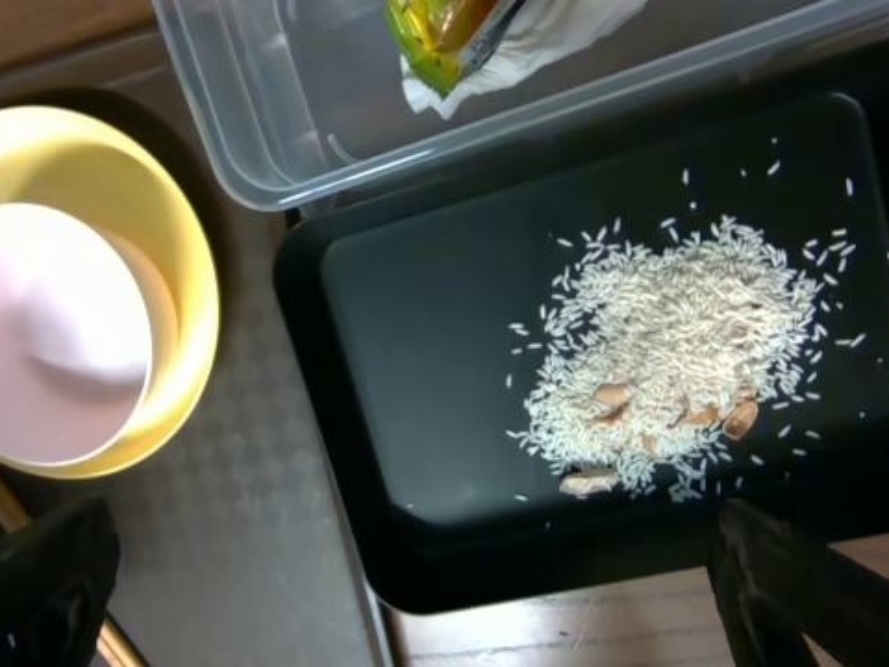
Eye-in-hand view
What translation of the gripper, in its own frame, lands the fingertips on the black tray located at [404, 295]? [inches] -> The TCP reaches the black tray located at [404, 295] after a tool-frame translation of 0.1 inches left, 1.3 inches down and 7.9 inches forward.
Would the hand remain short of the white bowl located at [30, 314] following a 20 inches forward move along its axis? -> no
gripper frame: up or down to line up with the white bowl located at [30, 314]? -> In the gripper frame, pointing straight at the white bowl located at [30, 314] requires the gripper to move down.
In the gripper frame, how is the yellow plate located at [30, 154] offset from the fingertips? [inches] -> Shift 7.6 inches left, 1.0 inches up and 9.5 inches forward.
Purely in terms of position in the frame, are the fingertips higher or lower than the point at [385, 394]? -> In the frame, the fingertips appear lower than the point at [385, 394].
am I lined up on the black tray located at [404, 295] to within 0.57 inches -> no
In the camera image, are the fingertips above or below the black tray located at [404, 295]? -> The fingertips appear below the black tray located at [404, 295] in the camera image.
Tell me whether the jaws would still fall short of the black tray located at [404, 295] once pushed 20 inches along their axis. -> no
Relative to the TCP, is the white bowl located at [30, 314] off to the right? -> no
